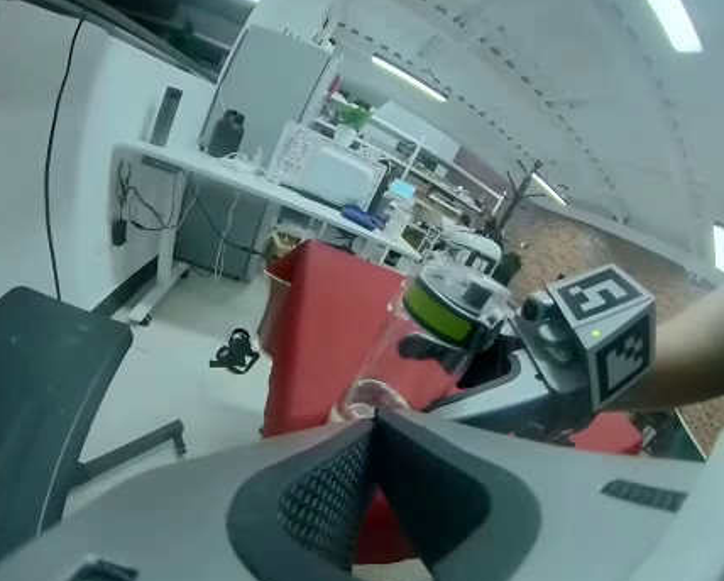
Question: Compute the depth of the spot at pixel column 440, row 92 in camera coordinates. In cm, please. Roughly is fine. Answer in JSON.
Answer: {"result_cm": 288}

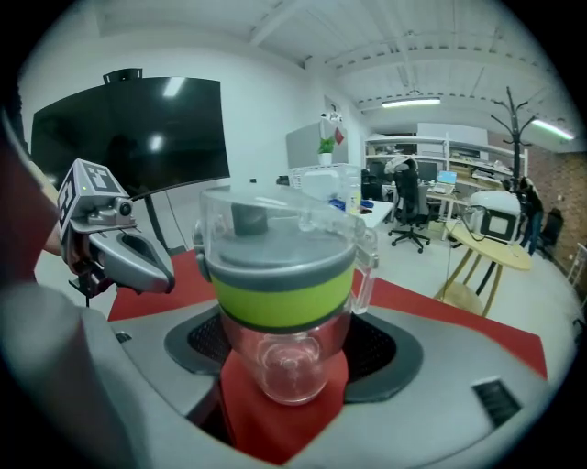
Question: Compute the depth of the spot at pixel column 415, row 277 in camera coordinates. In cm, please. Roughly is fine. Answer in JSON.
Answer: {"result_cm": 112}

